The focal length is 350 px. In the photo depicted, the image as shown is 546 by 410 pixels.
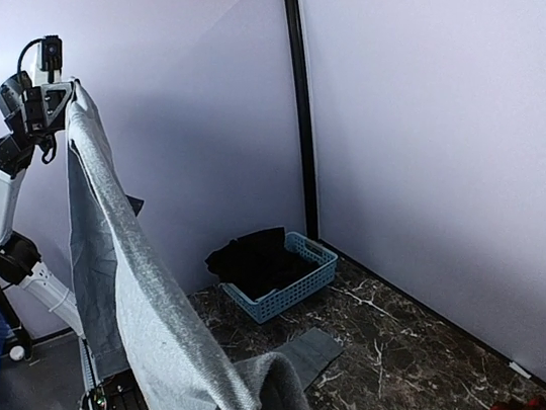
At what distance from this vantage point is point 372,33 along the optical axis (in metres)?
0.738

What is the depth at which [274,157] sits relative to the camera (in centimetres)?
107.0

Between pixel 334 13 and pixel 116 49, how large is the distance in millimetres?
559

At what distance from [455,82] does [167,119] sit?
0.683 meters

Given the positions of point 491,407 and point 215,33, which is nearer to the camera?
point 491,407

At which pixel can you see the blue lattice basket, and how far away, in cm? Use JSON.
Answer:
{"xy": [289, 294], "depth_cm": 88.0}

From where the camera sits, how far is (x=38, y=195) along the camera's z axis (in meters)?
0.726

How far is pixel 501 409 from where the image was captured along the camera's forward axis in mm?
506

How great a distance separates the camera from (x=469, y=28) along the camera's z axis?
0.532 metres

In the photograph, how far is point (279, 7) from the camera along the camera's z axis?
0.909 m

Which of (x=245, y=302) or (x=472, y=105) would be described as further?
(x=245, y=302)

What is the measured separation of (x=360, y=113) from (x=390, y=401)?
0.690m

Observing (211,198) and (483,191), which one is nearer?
(483,191)

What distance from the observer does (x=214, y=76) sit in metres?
0.875

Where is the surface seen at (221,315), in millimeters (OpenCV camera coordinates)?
(-136, 299, 901)

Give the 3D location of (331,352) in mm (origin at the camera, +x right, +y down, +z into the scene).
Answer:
(139, 343, 753)

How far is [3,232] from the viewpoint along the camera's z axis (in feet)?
1.736

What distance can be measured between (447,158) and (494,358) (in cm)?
47.7
